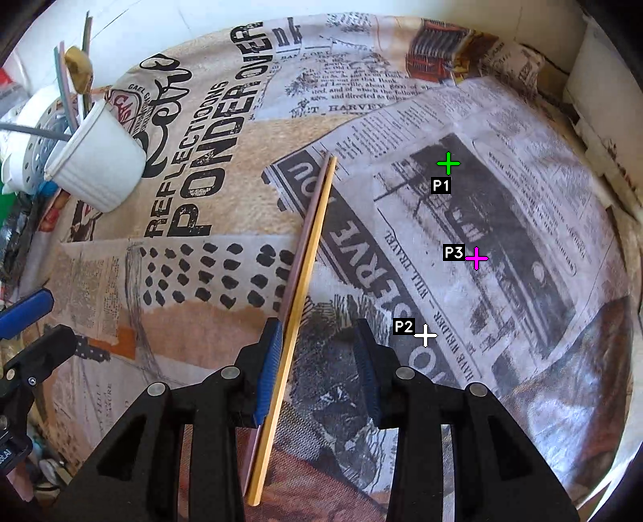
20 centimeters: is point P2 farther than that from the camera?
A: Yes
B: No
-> B
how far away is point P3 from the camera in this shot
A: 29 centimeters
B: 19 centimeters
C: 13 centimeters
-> C
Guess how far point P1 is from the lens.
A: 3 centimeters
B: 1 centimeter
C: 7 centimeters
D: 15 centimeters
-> D
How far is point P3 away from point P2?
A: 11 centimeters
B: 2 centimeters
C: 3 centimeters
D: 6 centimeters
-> D
